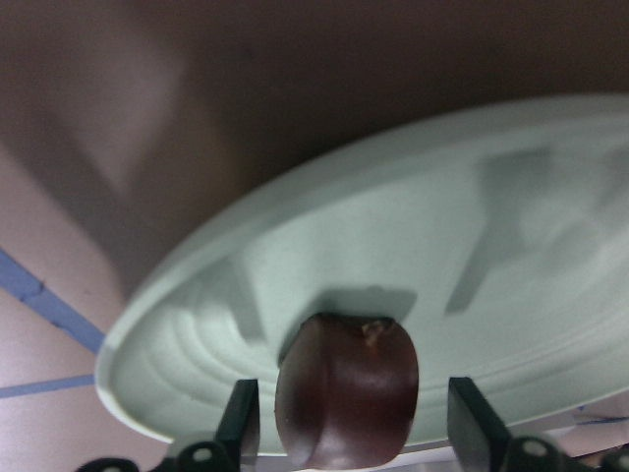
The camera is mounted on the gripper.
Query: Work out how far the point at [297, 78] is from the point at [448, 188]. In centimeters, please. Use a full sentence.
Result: Taking depth into account, the point at [297, 78] and the point at [448, 188] are 4.5 cm apart.
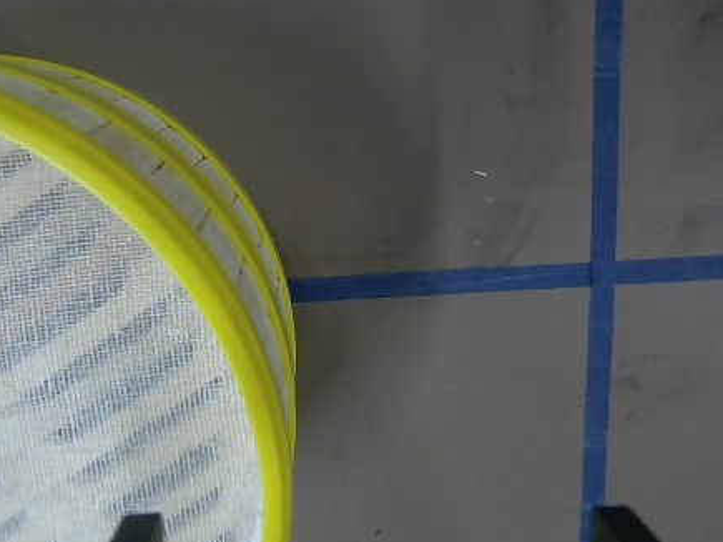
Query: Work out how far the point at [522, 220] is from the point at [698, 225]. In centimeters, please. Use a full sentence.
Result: Taking depth into account, the point at [522, 220] and the point at [698, 225] are 6.9 cm apart.
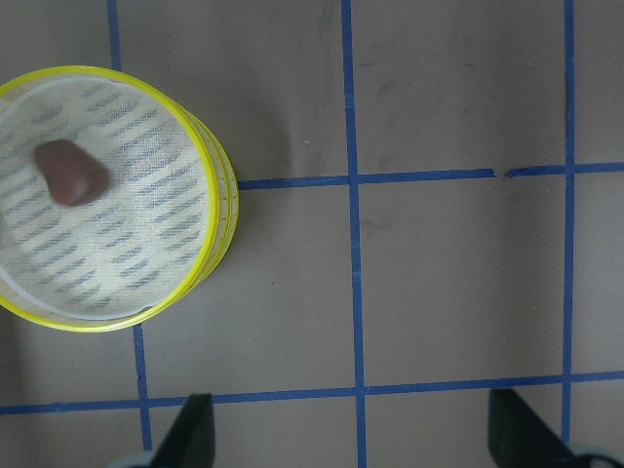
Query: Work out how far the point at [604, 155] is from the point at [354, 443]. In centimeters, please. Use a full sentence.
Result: Taking depth into account, the point at [604, 155] and the point at [354, 443] are 42.3 cm apart.
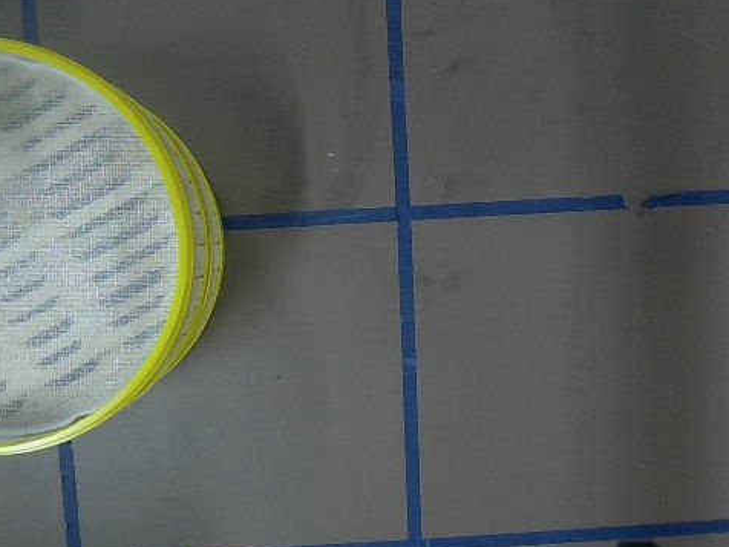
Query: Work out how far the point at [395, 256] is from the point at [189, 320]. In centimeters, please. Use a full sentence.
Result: Taking depth into account, the point at [395, 256] and the point at [189, 320] are 16.1 cm apart.
